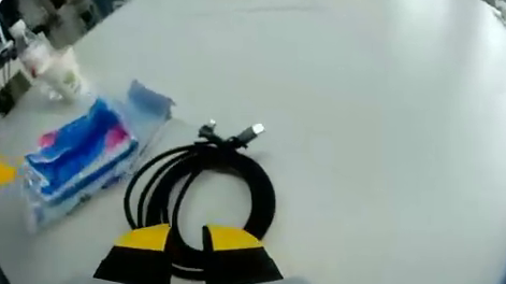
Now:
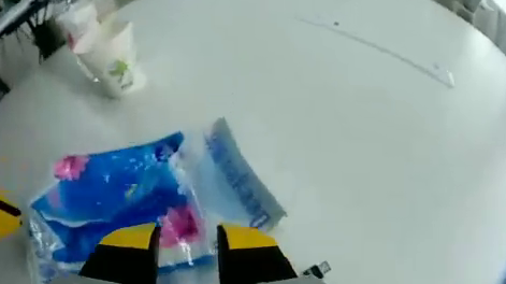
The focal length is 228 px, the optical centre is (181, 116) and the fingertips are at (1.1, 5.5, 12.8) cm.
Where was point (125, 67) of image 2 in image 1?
[74, 76]
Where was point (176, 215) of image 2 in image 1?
[113, 131]
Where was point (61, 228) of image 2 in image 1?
[46, 167]
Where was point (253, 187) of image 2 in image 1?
[156, 101]
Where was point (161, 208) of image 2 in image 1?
[104, 131]
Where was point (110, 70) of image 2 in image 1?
[64, 80]
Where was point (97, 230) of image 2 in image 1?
[70, 158]
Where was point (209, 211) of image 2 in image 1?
[133, 123]
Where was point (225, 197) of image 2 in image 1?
[142, 112]
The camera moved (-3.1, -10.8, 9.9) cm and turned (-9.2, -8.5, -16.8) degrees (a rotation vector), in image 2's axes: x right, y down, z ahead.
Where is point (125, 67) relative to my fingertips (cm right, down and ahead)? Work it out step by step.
In image 1: (74, 76)
Lens distortion: too large to triangulate
Estimated depth ≈ 24.8 cm
Right of the camera ≈ -6.4 cm
Down from the camera ≈ -5.6 cm
From the fingertips = (right, down, depth) − fingertips = (-6.4, -5.6, 24.8) − (1.1, 5.5, 12.8) = (-7.5, -11.1, 12.0) cm
Would the fingertips close on that exact spot? no
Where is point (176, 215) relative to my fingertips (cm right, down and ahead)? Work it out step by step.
In image 1: (113, 131)
Lens distortion: small
With the camera's turn undone = (113, 131) rotated by (9.2, 8.5, 16.8) degrees = (152, 80)
Disparity in y = 80 − 215 = -135 px
Pixels from centre = 80 − 116 = -36 px
Depth = (focal length × move down − pixels from centre × move ahead) / disparity = (228 × (-10.8) − (-36) × 9.9) / (-135) = (-2462.4 − (-356.4)) / (-135) = -2106 / (-135) = 15.6 cm
Right of the camera ≈ -0.4 cm
Down from the camera ≈ 7.3 cm
From the fingertips = (right, down, depth) − fingertips = (-0.4, 7.3, 15.6) − (1.1, 5.5, 12.8) = (-1.5, 1.8, 2.8) cm
Would the fingertips close on that exact spot? no
